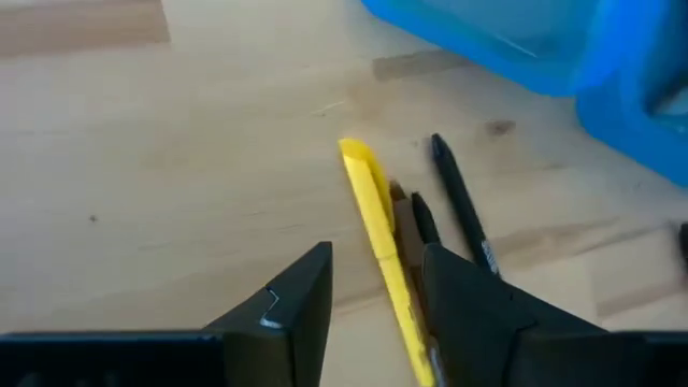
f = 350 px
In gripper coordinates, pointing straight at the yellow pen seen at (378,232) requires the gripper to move down.
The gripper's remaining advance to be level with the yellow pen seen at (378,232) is 6.7 cm.
